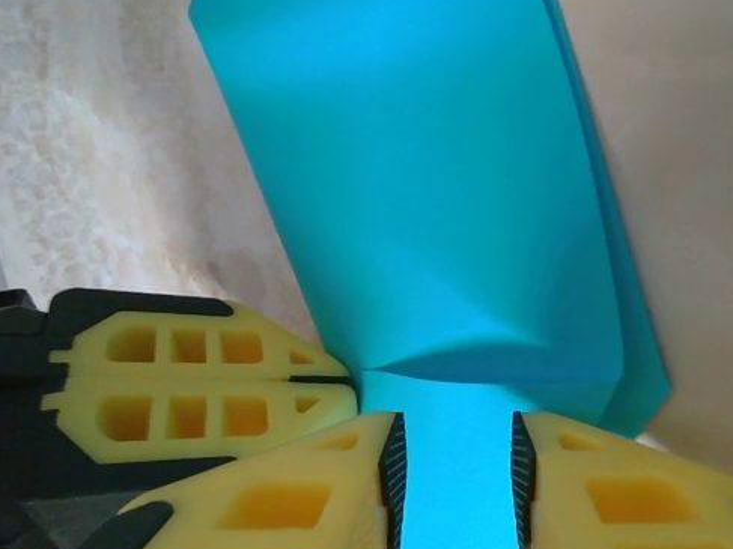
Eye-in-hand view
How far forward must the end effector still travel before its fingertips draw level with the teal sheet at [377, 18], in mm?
About 49 millimeters.

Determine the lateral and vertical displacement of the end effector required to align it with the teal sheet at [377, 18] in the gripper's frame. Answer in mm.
Left 15 millimeters and up 58 millimeters.

